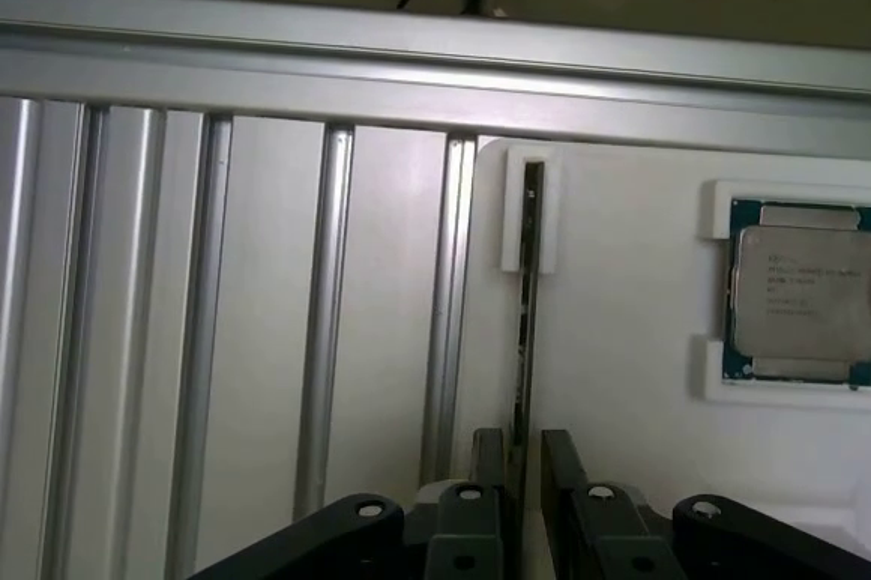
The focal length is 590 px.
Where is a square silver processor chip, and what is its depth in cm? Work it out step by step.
Pixel: (808, 286)
Edges: (803, 360), (811, 228)
Apparent size = √((811 - 803)² + (360 - 228)²) = 132 px
True size ≈ 3.7 cm
Depth = focal length × true size / apparent size = 590 × 3.7 / 132 = 16.5 cm
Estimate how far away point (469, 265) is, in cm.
18.5
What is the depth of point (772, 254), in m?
0.17
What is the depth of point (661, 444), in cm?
17.7
